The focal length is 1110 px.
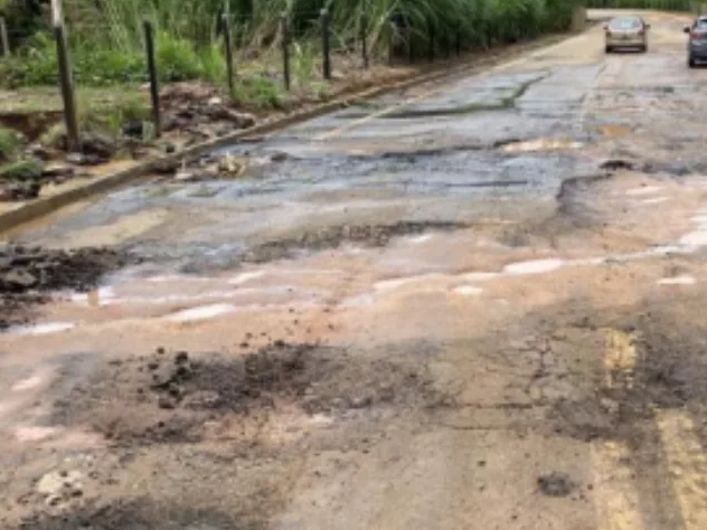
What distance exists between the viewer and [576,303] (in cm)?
601

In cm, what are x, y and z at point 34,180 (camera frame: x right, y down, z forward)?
(-294, -80, 1073)

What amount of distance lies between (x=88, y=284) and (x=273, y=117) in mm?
10043

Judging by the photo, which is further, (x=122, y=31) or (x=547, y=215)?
(x=122, y=31)

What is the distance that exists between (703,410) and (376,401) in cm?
136

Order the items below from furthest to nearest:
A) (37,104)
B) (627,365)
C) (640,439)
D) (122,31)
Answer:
(122,31) > (37,104) > (627,365) > (640,439)

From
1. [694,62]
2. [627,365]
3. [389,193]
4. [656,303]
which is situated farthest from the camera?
[694,62]

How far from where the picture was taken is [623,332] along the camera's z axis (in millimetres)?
5462

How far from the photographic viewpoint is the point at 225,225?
28.9ft

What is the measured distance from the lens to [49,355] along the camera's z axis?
5640 mm

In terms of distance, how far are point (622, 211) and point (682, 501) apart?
5.21m

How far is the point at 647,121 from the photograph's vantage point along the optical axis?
1544 cm

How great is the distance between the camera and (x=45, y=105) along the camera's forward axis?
1516 cm

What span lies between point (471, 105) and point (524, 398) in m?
14.7

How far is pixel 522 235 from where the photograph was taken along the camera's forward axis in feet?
25.6

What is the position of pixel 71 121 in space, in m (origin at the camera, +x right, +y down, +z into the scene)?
(-3.01, -1.56, 12.33)

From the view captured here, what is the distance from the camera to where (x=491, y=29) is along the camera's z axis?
39.1 metres

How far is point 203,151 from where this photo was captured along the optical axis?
539 inches

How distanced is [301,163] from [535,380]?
305 inches

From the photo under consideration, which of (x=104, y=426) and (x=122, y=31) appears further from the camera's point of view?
(x=122, y=31)

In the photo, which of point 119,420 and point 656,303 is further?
point 656,303

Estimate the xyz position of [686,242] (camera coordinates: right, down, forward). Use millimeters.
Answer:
(2307, -154, 7479)

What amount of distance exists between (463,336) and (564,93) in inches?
645
